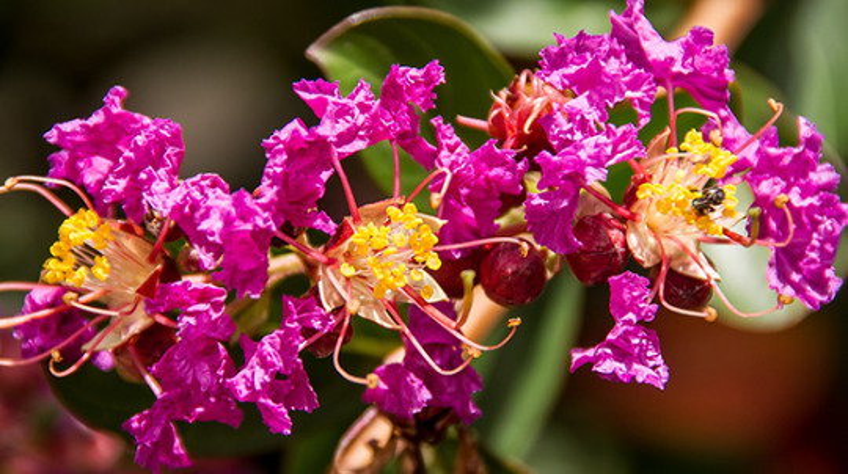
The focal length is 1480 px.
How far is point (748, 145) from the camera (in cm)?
17.6
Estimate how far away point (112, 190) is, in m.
0.165
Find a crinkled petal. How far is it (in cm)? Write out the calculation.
Location: (280, 366)
Edges: (263, 419), (303, 298)
Size in pixels = √((303 - 263)² + (419 - 298)²) = 127 px
Physical size ≈ 1.4 cm
Depth = focal length · physical size / size in pixels = 1480 · 1.4 / 127 = 16.3 cm
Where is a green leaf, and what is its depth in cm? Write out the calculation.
Location: (416, 51)
Edges: (321, 36), (490, 99)
Size in pixels = √((490 - 321)² + (99 - 36)²) = 180 px
Physical size ≈ 2.4 cm
Depth = focal length · physical size / size in pixels = 1480 · 2.4 / 180 = 19.7 cm
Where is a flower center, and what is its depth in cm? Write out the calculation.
Location: (99, 255)
Edges: (51, 248), (159, 264)
Size in pixels = √((159 - 51)² + (264 - 248)²) = 109 px
Physical size ≈ 1.3 cm
Depth = focal length · physical size / size in pixels = 1480 · 1.3 / 109 = 17.7 cm
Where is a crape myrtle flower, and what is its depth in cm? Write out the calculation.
Location: (382, 240)
Edges: (385, 410), (391, 68)
Size in pixels = √((391 - 385)² + (410 - 68)²) = 342 px
Physical size ≈ 3.9 cm
Depth = focal length · physical size / size in pixels = 1480 · 3.9 / 342 = 16.9 cm
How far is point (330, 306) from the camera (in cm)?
16.7
